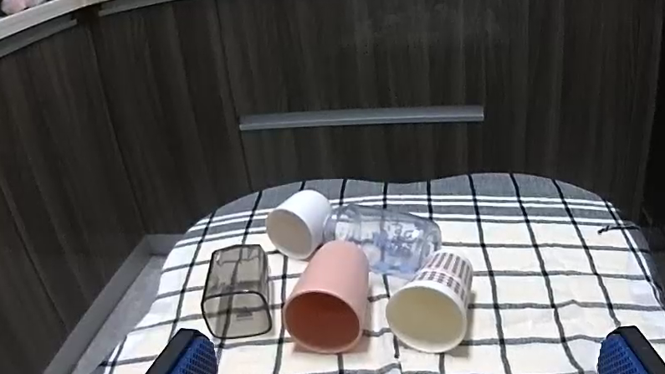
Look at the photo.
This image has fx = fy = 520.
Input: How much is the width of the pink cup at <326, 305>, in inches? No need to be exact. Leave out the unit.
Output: 3
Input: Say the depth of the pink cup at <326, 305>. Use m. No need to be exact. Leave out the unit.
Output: 0.47
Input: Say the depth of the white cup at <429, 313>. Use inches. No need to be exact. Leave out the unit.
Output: 18
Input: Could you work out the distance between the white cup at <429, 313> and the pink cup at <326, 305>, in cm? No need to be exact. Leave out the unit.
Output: 10
